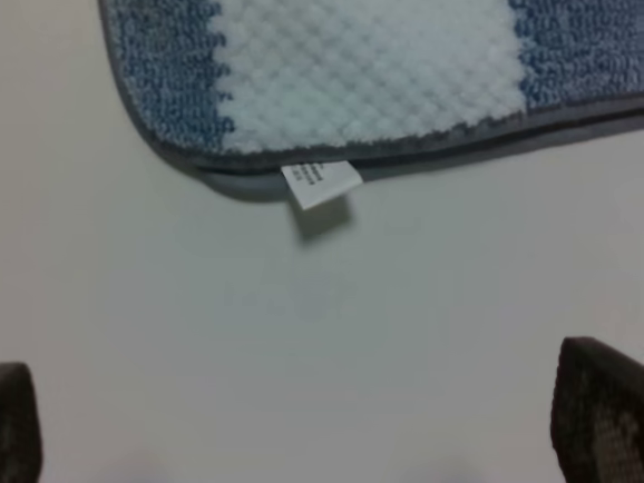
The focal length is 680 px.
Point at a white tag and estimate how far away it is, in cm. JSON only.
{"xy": [321, 183], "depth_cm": 20.5}
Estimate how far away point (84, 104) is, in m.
0.212
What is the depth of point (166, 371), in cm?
21.9
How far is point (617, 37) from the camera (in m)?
0.210
